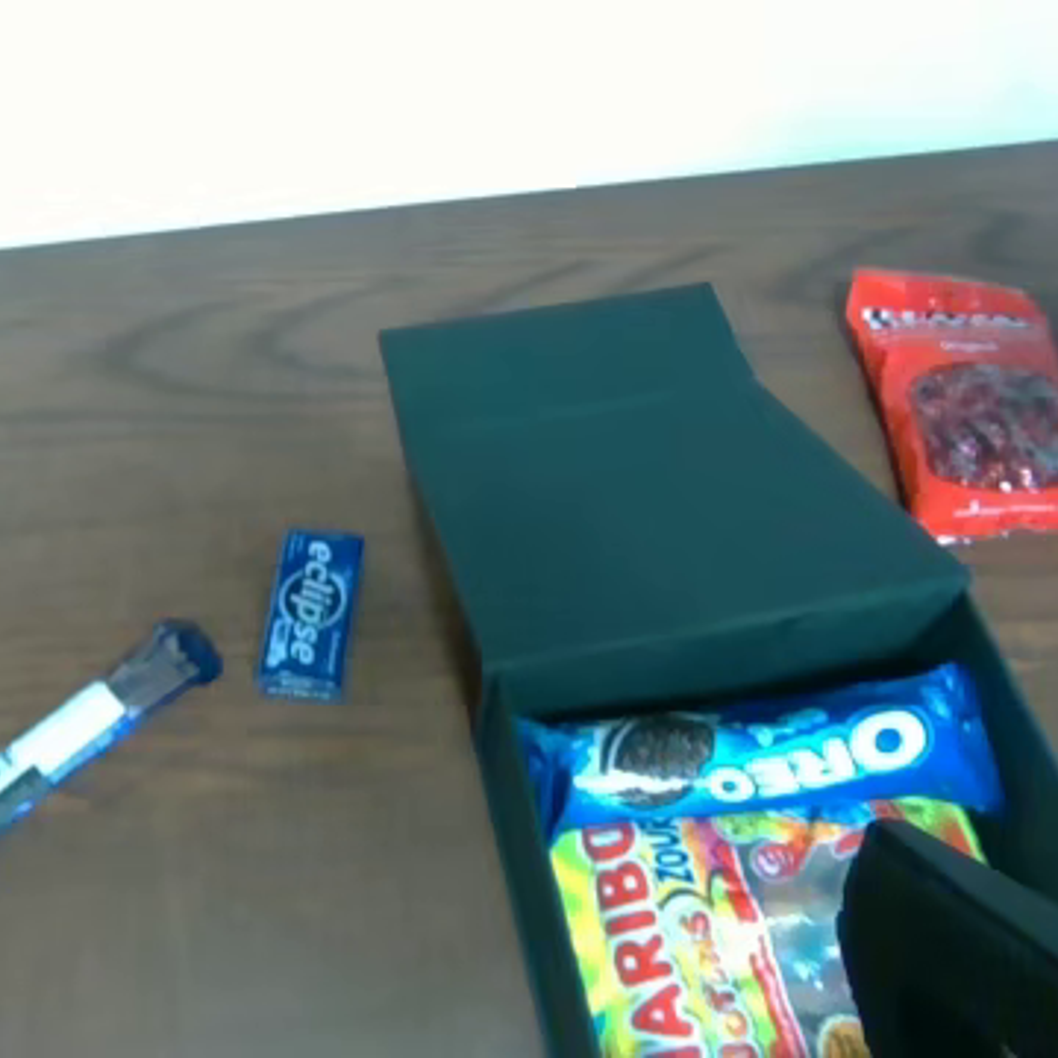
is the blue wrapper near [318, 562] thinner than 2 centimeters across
Nope
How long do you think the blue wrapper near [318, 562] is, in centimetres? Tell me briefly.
7.8 centimeters end to end.
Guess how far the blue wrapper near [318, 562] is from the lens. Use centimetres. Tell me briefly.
Close to 44.9 centimeters.
